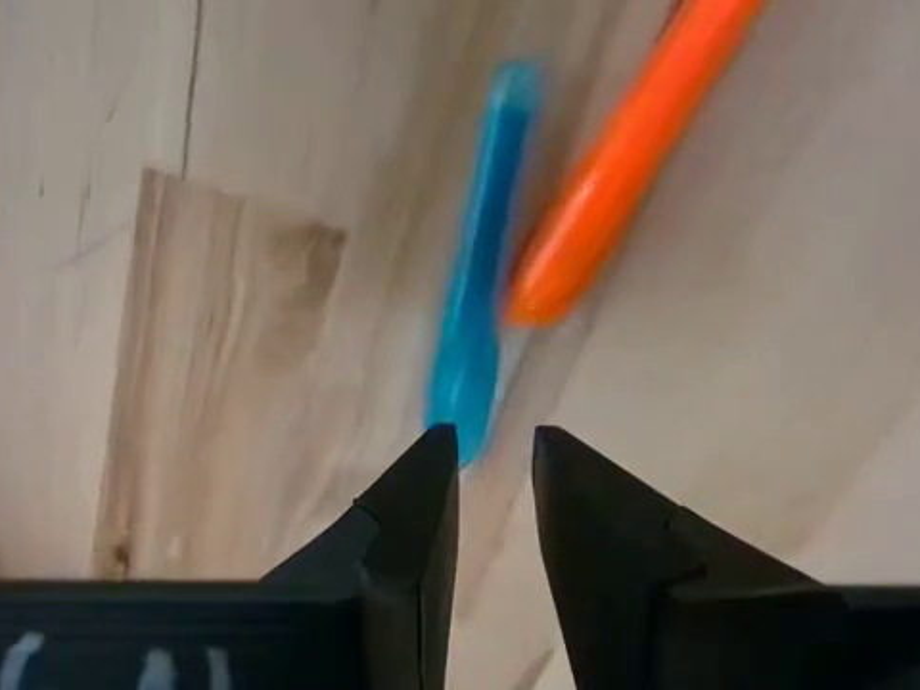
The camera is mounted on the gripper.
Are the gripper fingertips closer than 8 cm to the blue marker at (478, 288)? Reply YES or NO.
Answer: YES
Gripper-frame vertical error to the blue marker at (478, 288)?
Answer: up 2.3 cm
